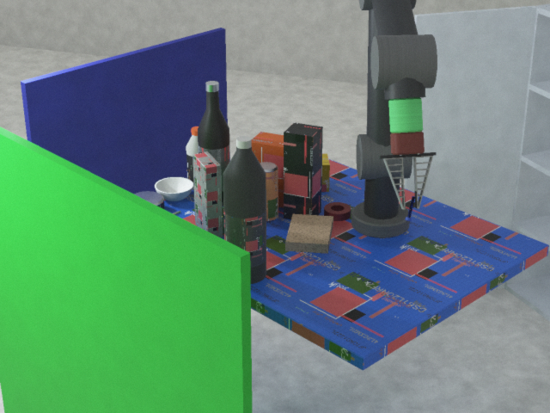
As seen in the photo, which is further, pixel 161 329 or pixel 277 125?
pixel 277 125

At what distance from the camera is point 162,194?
2.47 meters

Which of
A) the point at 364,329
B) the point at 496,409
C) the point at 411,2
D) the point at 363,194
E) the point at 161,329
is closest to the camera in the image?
the point at 161,329

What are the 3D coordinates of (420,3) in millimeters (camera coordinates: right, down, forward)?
(724, -1010, 5092)

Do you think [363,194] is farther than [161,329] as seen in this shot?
Yes

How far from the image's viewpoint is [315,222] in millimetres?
2348

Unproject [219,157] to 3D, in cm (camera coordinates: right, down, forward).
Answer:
(-13.1, -11.7, 241.9)

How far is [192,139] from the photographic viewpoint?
251.1cm

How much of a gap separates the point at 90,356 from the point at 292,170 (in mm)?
648

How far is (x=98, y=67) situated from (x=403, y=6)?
90.2 cm

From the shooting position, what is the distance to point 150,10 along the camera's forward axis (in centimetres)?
558.2

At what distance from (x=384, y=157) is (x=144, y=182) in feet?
3.42

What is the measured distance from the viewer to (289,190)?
238.1 cm

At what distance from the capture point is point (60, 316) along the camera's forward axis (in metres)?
2.05

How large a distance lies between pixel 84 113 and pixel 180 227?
1083 mm

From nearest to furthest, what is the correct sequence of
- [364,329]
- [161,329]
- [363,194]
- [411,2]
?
[161,329] < [364,329] < [411,2] < [363,194]

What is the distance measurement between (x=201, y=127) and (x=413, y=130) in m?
0.62

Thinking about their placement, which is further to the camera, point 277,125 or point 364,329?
point 277,125

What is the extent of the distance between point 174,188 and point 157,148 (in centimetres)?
33.9

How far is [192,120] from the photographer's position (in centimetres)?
291.0

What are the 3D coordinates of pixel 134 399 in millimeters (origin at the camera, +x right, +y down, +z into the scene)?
(-266, 365, 1939)

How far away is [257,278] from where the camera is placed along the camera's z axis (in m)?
2.15

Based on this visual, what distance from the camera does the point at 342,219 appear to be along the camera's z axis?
240.5 cm
